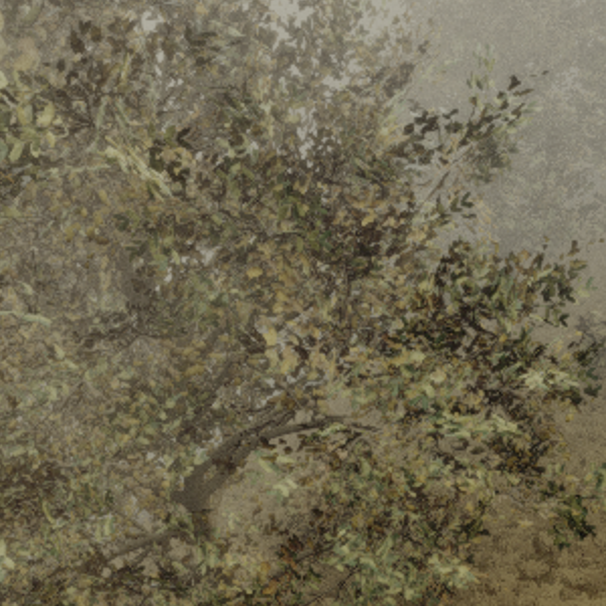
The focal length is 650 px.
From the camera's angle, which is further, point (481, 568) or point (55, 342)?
point (481, 568)

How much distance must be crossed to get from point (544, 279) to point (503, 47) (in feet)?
58.7

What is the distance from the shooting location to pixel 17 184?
5.27 m

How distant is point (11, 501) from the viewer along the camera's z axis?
670 cm

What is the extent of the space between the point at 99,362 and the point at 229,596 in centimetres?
355

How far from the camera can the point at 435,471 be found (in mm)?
9900

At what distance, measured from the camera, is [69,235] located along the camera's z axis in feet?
16.8

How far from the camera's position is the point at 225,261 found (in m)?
8.15

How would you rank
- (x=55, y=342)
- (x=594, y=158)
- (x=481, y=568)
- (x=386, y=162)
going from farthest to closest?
1. (x=594, y=158)
2. (x=481, y=568)
3. (x=55, y=342)
4. (x=386, y=162)

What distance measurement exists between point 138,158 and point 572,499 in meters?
6.94

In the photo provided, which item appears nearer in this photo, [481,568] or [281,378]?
[281,378]

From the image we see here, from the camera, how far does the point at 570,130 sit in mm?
26167

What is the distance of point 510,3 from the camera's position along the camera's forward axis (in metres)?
22.5

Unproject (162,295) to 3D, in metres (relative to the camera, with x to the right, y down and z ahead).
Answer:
(-1.74, -0.07, 7.86)

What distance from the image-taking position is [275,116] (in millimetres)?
7652

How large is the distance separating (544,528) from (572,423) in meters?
4.79

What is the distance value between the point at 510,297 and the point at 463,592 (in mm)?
9624

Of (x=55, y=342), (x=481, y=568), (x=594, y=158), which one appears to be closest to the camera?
(x=55, y=342)

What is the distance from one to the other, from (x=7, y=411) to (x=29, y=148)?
148 inches

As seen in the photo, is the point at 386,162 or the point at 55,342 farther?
the point at 55,342

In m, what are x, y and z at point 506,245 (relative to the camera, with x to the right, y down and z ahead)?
(8.42, -2.33, 27.69)

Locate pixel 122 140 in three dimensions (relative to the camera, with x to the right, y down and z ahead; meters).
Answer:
(-1.39, -1.23, 4.93)

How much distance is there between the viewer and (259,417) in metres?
11.1
